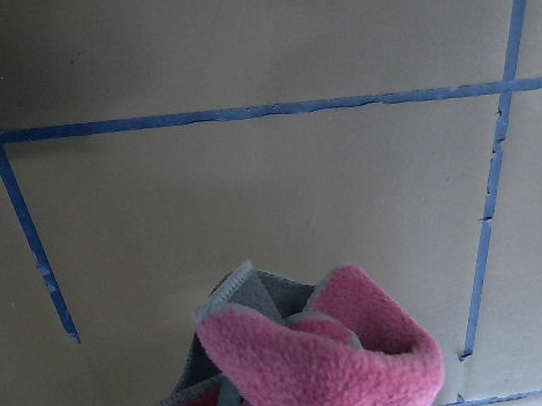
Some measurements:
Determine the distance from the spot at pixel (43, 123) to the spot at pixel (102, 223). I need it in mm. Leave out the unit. 93
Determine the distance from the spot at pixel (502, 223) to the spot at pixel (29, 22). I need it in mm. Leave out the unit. 416
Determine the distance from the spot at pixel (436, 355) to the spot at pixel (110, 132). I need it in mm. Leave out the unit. 309
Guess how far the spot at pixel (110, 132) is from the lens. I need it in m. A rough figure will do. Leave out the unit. 0.41
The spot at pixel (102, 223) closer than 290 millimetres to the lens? Nope
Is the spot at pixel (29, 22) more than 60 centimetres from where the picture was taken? Nope
